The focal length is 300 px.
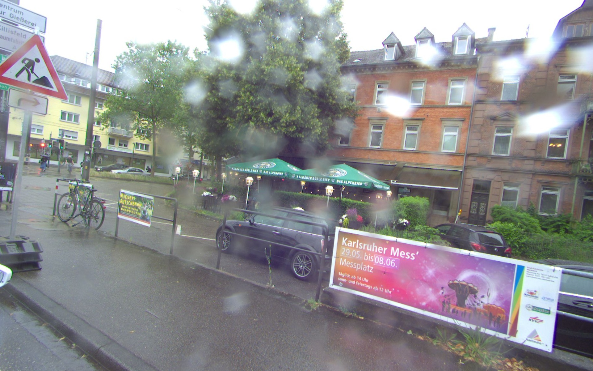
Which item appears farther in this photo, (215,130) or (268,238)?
(215,130)

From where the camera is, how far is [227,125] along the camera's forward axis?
22190 millimetres

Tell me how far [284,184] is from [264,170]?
14.0 m

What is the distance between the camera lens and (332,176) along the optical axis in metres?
13.8

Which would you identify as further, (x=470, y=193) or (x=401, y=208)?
(x=470, y=193)

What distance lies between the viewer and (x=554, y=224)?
18649 millimetres

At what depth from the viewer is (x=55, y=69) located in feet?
13.5

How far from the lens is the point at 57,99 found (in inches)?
165

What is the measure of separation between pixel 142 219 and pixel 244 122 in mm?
13547

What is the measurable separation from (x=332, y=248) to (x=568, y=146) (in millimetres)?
21406

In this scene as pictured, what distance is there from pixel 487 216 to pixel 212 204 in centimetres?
1862

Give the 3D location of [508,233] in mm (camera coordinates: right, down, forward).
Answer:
(10249, 1877, 14829)

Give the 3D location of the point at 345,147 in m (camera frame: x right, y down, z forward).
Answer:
(4.19, -3.87, 26.55)

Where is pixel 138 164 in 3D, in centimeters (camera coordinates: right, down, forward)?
(-2905, -521, 5566)

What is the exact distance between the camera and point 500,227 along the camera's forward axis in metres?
15.1

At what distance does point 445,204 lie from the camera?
77.0 ft

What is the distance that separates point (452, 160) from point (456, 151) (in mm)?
730

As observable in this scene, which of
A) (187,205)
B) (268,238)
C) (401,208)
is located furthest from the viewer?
(187,205)

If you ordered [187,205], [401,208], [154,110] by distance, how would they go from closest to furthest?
[401,208] → [187,205] → [154,110]

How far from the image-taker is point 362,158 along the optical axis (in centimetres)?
2592

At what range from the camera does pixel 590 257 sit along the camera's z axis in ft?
49.9

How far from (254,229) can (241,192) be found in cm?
1650

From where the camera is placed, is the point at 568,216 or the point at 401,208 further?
the point at 568,216
